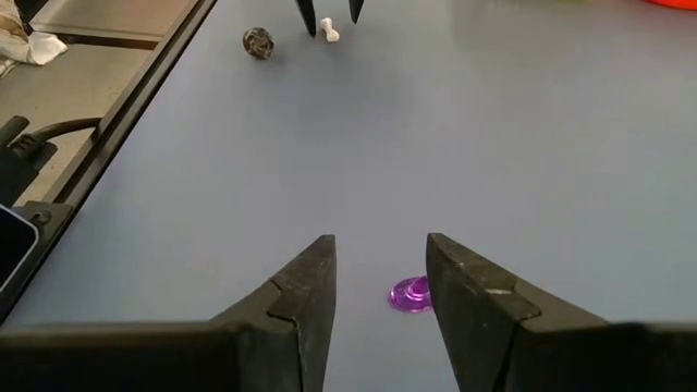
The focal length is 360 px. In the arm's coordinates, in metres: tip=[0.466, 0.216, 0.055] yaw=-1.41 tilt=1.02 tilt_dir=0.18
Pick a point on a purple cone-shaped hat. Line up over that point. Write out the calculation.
Purple cone-shaped hat: at (412, 294)
Going straight down, the gripper lands at: (375, 309)
Offset right in the picture ≈ 0.015 m
Offset up in the picture ≈ 0.006 m
Picture right, in the arm's axes = (cos(yaw), sin(yaw)) = (cos(-1.41), sin(-1.41)) = (0.160, -0.987)
Picture up, in the arm's axes = (-sin(yaw), cos(yaw)) = (0.987, 0.160)
Move = offset right × picture right + offset up × picture up = 0.015 × (0.160, -0.987) + 0.006 × (0.987, 0.160) = (0.008, -0.014) m
New position = tip + move = (0.466, 0.216) + (0.008, -0.014) = (0.474, 0.202) m
Length of the move = √(0.008² + (-0.014)²) = 0.016 m
Lined up before the move (within 0.02 m)? 0.016 < 0.02, so yes
